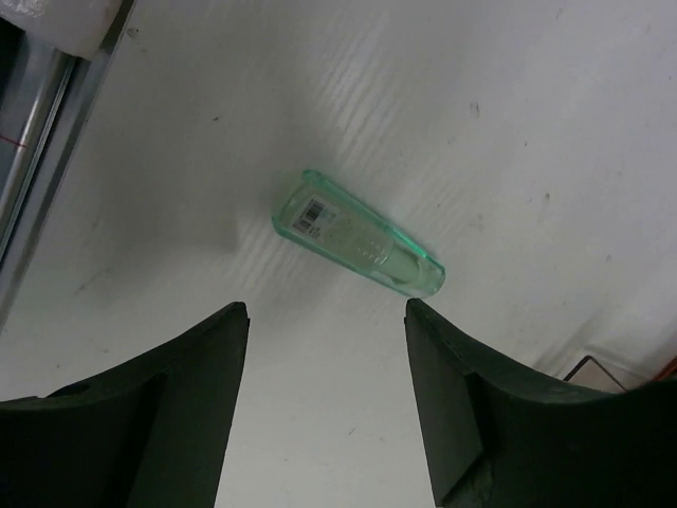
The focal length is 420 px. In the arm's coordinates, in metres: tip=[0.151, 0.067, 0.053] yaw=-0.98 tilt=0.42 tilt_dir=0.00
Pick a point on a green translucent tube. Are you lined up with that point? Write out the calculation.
Green translucent tube: pixel (358, 235)
Where the gripper would land: (307, 259)
Error right in the image ≈ 0.019 m
Error up in the image ≈ 0.015 m
Image right, in the arm's axes = (cos(yaw), sin(yaw)) = (cos(-0.98), sin(-0.98)) = (0.557, -0.830)
Image up, in the arm's axes = (-sin(yaw), cos(yaw)) = (0.830, 0.557)
Move = error right × image right + error up × image up = 0.019 × (0.557, -0.830) + 0.015 × (0.830, 0.557) = (0.023, -0.007) m
Goal = tip + move = (0.151, 0.067) + (0.023, -0.007) = (0.174, 0.060) m
Distance to move = √(0.023² + (-0.007)²) = 0.024 m
Lined up (within 0.02 m)? 0.024 ≥ 0.02, so no
